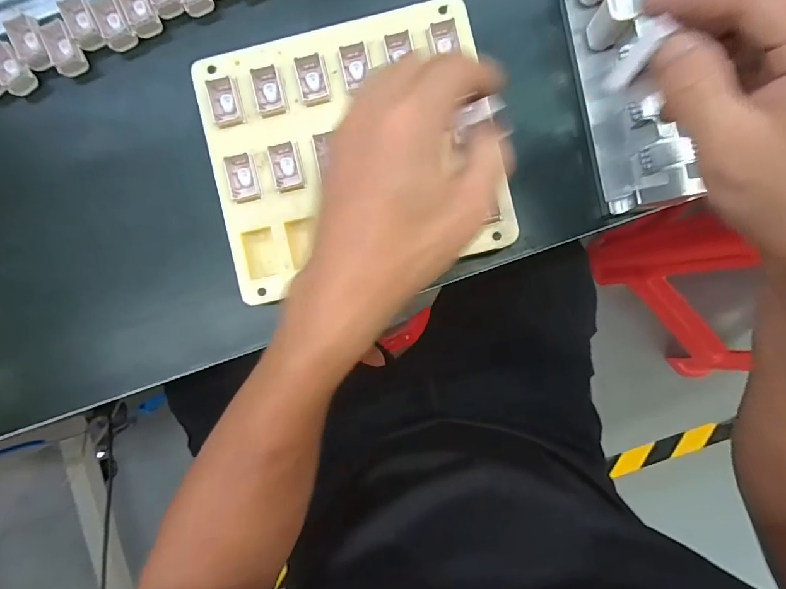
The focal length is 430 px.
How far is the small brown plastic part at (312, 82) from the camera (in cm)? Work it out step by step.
Endpoints: (307, 55), (318, 103)
Physical size ≈ 3.5 cm
Size in pixels = sqrt((318 - 307)^2 + (103 - 55)^2) = 49 px
Depth = focal length * physical size / size in pixels = 430 * 3.5 / 49 = 30.7 cm
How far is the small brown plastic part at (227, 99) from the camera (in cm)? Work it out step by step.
Endpoints: (218, 78), (230, 126)
Physical size ≈ 3.5 cm
Size in pixels = sqrt((230 - 218)^2 + (126 - 78)^2) = 49 px
Depth = focal length * physical size / size in pixels = 430 * 3.5 / 49 = 30.7 cm
